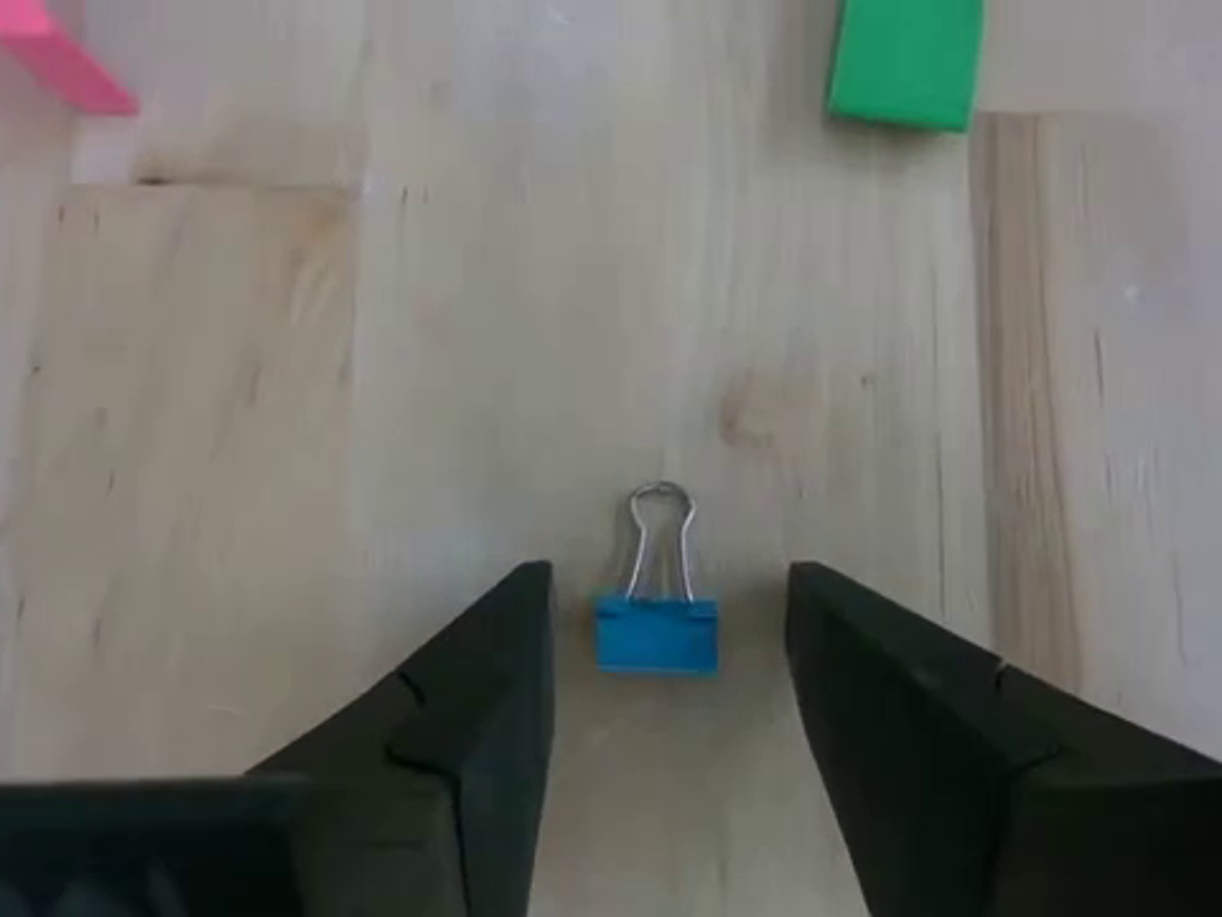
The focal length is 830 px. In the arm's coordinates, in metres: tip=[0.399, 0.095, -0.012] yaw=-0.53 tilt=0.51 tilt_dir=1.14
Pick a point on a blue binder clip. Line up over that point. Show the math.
Blue binder clip: at (658, 625)
Going straight down, the gripper lands at: (692, 592)
Error right in the image ≈ -0.005 m
Error up in the image ≈ -0.004 m
Image right, in the arm's axes = (cos(yaw), sin(yaw)) = (cos(-0.53), sin(-0.53)) = (0.863, -0.506)
Image up, in the arm's axes = (-sin(yaw), cos(yaw)) = (0.506, 0.863)
Move = error right × image right + error up × image up = -0.005 × (0.863, -0.506) + (-0.004) × (0.506, 0.863) = (-0.006, -0.001) m
Goal = tip + move = (0.399, 0.095) + (-0.006, -0.001) = (0.393, 0.094) m
Distance to move = √((-0.006)² + (-0.001)²) = 0.006 m
Lined up before the move (within 0.02 m)? 0.006 < 0.02, so yes
